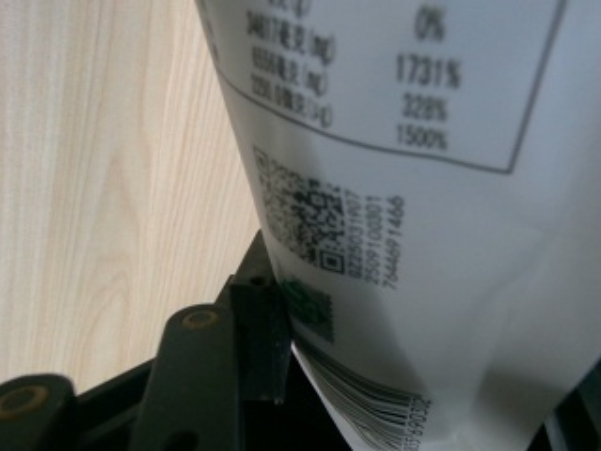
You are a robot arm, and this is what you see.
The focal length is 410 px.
Prompt: What is the depth value of the point at 389,282 in cm? Reply in plain English.
Response: Estimated at 6.0 centimeters.

Prompt: Not the pixel distance, the real one: how far is the point at 391,288 from the point at 29,143 in cm? Reply in plain English.
Response: Looks like 16.8 centimeters.

Prompt: distance from camera to the point at 29,143 in cm? Reply in plain English.
Response: 17.1 centimeters from the camera.

Prompt: what depth is the point at 295,111 at
(in cm) Reply in plain English.
Response: 5.0 centimeters, roughly.

Prompt: Is the camera more than 46 centimeters away from the point at 207,290? Yes or no?
Response: no

Prompt: How far from the camera would you say the point at 158,181 is in cm? Reply in plain English.
Response: About 25.0 centimeters.

